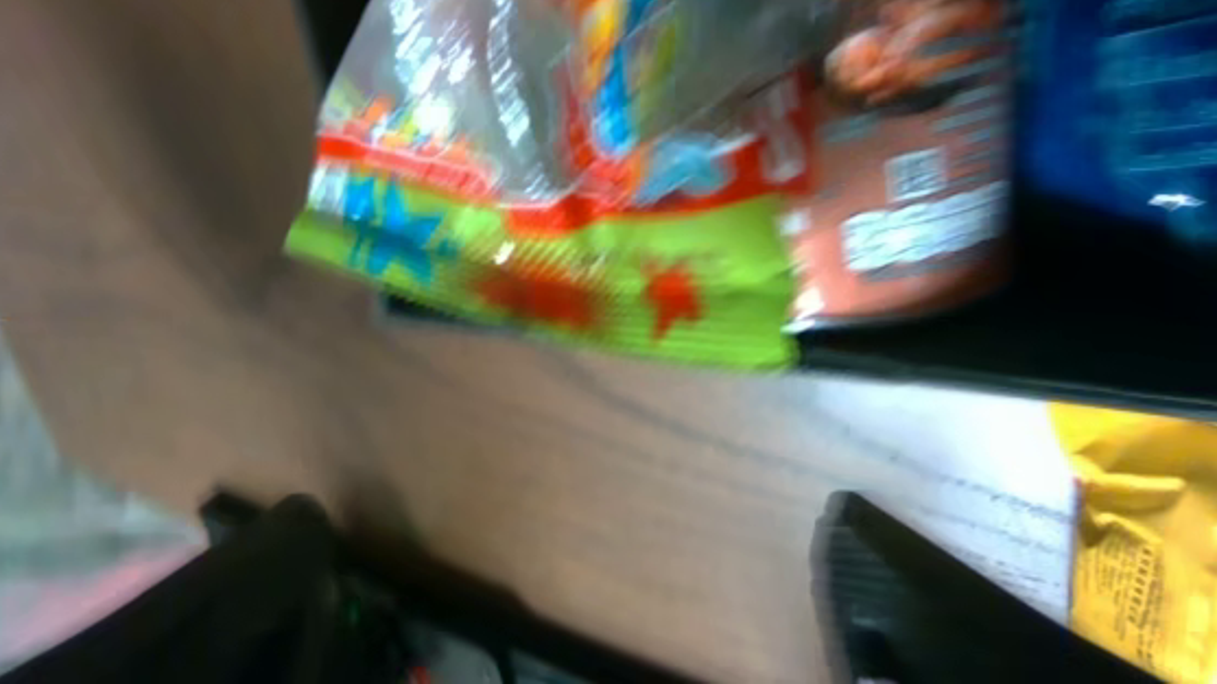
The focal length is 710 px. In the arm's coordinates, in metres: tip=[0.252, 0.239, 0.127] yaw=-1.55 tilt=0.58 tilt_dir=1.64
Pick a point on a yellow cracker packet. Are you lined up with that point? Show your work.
Yellow cracker packet: at (1170, 578)
Where the gripper would land: (707, 379)
Error right in the picture ≈ 0.088 m
Error up in the picture ≈ -0.052 m
Picture right, in the arm's axes = (cos(yaw), sin(yaw)) = (cos(-1.55), sin(-1.55)) = (0.021, -1.000)
Picture up, in the arm's axes = (-sin(yaw), cos(yaw)) = (1.000, 0.021)
Move = error right * picture right + error up * picture up = 0.088 * (0.021, -1.000) + (-0.052) * (1.000, 0.021) = (-0.050, -0.089) m
New position = tip + move = (0.252, 0.239) + (-0.050, -0.089) = (0.202, 0.150) m
Length of the move = sqrt((-0.050)^2 + (-0.089)^2) = 0.102 m
Lined up (within 0.02 m)? 0.102 >= 0.02, so no
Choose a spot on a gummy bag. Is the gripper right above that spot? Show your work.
Gummy bag: at (566, 130)
Where the gripper would land: (707, 379)
Error right in the picture ≈ -0.034 m
Error up in the picture ≈ 0.041 m
Picture right, in the arm's axes = (cos(yaw), sin(yaw)) = (cos(-1.55), sin(-1.55)) = (0.021, -1.000)
Picture up, in the arm's axes = (-sin(yaw), cos(yaw)) = (1.000, 0.021)
Move = error right * picture right + error up * picture up = -0.034 * (0.021, -1.000) + 0.041 * (1.000, 0.021) = (0.040, 0.035) m
New position = tip + move = (0.252, 0.239) + (0.040, 0.035) = (0.292, 0.274) m
Length of the move = sqrt(0.040^2 + 0.035^2) = 0.053 m
Lined up (within 0.02 m)? 0.053 >= 0.02, so no
